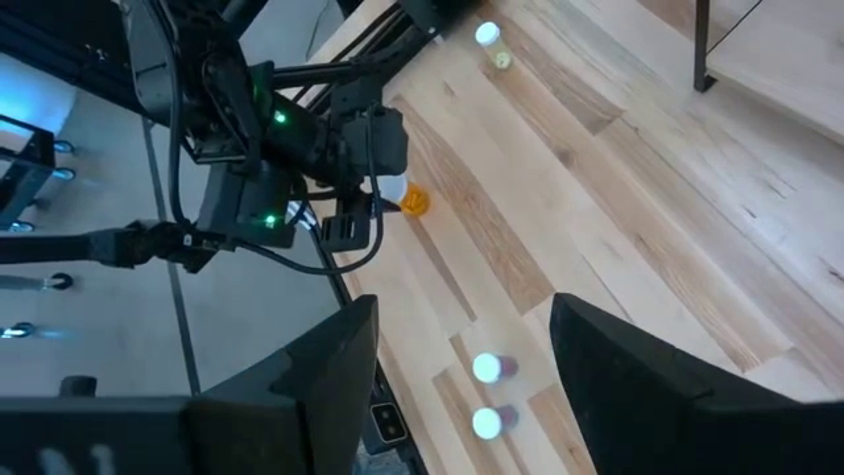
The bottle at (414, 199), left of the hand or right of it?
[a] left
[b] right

a

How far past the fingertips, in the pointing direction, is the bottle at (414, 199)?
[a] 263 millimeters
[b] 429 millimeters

b

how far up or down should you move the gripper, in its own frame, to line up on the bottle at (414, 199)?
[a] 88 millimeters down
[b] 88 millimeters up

a

